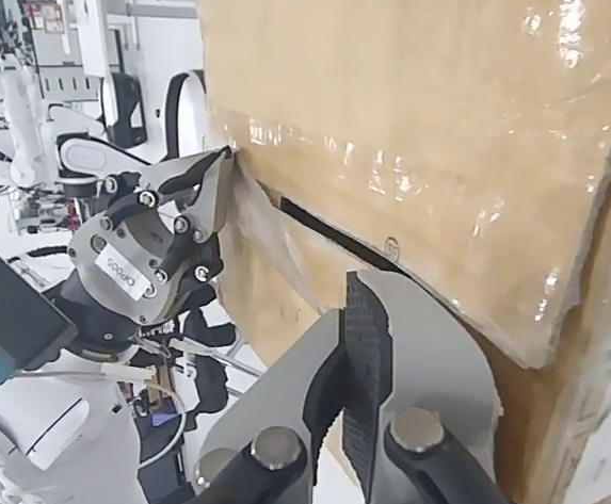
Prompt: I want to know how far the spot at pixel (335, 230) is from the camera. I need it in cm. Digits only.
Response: 20.4

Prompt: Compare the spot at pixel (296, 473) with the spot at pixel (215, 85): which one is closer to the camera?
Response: spot at pixel (296, 473)

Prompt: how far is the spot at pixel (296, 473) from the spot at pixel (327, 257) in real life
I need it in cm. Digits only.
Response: 13.1

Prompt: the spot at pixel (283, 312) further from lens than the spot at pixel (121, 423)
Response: no

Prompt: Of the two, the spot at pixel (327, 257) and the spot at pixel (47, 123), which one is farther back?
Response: spot at pixel (47, 123)

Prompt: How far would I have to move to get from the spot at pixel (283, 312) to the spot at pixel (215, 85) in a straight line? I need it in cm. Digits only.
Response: 15.4

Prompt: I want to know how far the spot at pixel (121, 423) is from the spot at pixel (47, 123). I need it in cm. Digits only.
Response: 202.9

